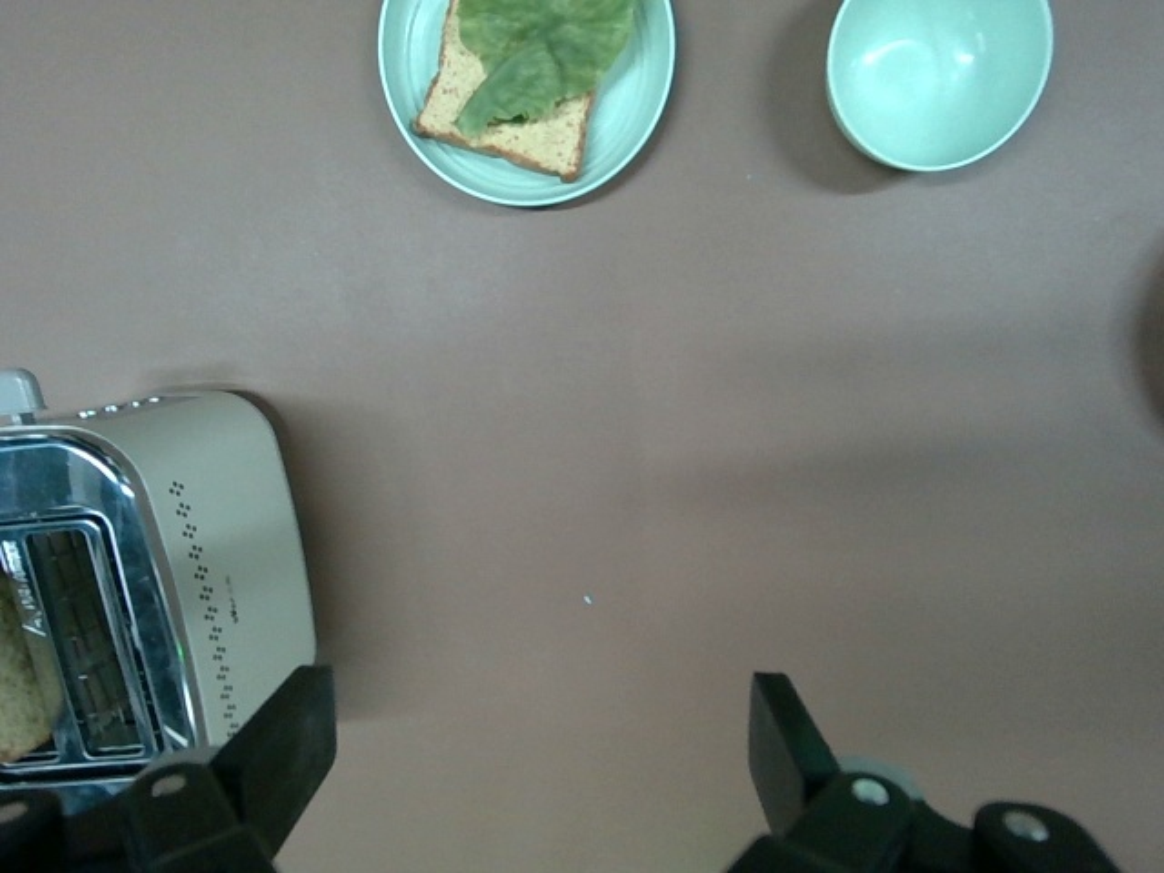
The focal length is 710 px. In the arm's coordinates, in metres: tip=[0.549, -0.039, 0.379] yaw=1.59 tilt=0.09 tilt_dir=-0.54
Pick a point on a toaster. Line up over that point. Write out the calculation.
Toaster: at (180, 562)
Going straight down, the gripper lands at: (597, 446)
Error right in the picture: about -0.238 m
Error up in the picture: about -0.039 m
Picture right, in the arm's axes = (cos(yaw), sin(yaw)) = (cos(1.59), sin(1.59)) = (-0.019, 1.000)
Picture up, in the arm's axes = (-sin(yaw), cos(yaw)) = (-1.000, -0.019)
Move = error right * picture right + error up * picture up = -0.238 * (-0.019, 1.000) + (-0.039) * (-1.000, -0.019) = (0.044, -0.237) m
New position = tip + move = (0.549, -0.039) + (0.044, -0.237) = (0.593, -0.276) m
Length of the move = sqrt(0.044^2 + (-0.237)^2) = 0.241 m
Lined up before the move (within 0.02 m)? 0.241 >= 0.02, so no
